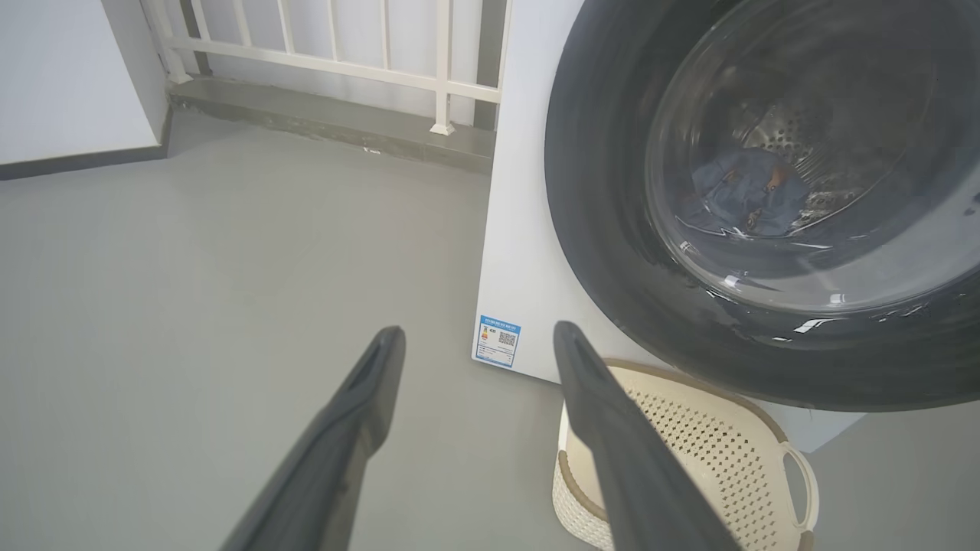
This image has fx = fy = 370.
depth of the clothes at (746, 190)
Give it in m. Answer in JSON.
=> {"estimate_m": 0.470}
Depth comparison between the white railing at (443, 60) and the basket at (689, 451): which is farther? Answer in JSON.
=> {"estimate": "white railing"}
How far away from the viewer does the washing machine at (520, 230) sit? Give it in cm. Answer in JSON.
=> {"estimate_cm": 45.6}
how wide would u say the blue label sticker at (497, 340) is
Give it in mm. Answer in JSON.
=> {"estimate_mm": 64}
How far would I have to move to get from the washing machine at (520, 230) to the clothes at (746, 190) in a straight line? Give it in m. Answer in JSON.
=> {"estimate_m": 0.296}
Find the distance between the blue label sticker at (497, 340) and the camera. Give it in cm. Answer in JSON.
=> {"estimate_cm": 58.0}
